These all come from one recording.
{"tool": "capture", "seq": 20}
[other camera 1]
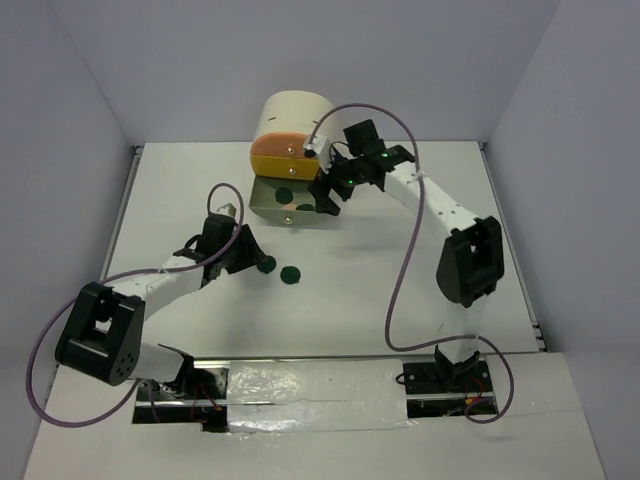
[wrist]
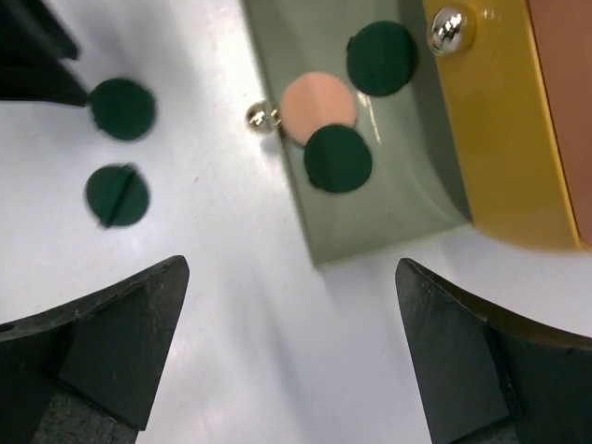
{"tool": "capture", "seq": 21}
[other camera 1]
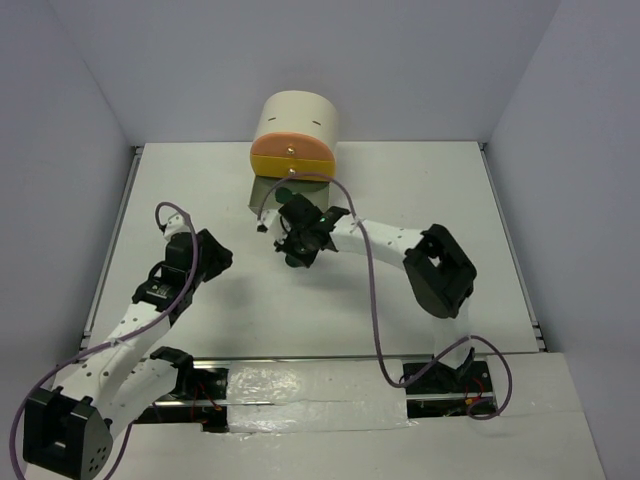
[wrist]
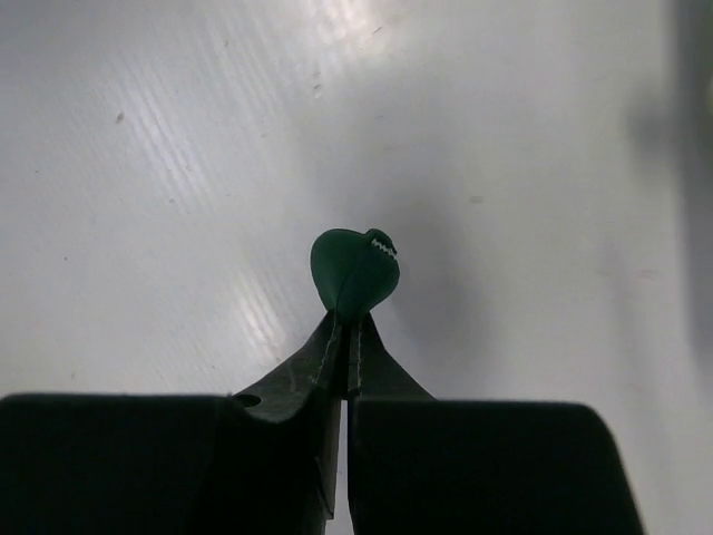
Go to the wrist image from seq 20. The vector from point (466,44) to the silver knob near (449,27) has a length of 0.011 m.
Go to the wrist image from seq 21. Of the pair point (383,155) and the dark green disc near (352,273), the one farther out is point (383,155).
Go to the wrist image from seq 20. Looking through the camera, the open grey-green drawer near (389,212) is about 0.255 m away.
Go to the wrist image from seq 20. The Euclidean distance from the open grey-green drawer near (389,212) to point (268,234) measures 0.109 m.
